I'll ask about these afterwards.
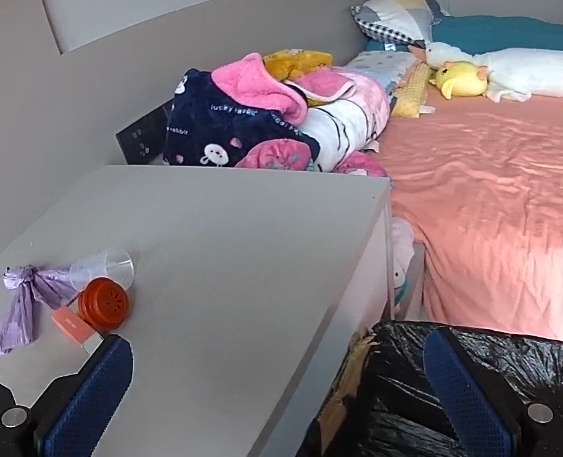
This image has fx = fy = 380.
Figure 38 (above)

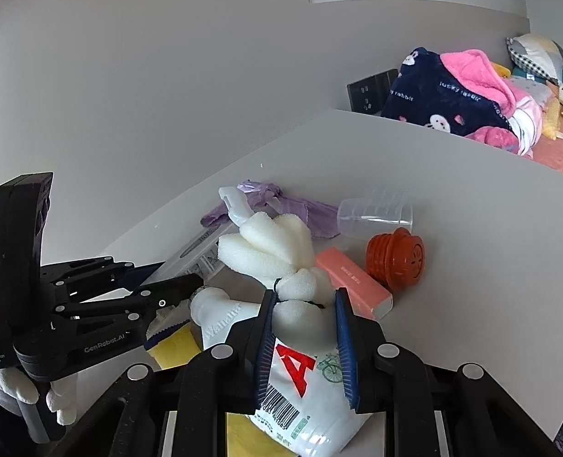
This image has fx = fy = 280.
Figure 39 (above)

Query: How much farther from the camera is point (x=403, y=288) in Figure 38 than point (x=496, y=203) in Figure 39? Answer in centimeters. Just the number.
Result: 35.1
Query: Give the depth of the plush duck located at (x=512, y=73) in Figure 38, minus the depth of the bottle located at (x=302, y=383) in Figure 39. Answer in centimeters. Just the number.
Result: 102.8
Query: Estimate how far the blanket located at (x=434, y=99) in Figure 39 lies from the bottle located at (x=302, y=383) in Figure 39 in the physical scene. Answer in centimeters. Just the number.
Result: 52.7
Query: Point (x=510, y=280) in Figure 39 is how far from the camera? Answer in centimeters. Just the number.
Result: 15.8
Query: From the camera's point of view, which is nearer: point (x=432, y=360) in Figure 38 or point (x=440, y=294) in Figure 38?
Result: point (x=432, y=360) in Figure 38
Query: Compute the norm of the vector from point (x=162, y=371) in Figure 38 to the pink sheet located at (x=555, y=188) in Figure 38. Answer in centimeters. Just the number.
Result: 92.3
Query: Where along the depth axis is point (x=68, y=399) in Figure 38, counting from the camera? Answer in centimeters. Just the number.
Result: 7.3
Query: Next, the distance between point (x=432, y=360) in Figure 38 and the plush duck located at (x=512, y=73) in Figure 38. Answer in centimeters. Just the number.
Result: 148.1
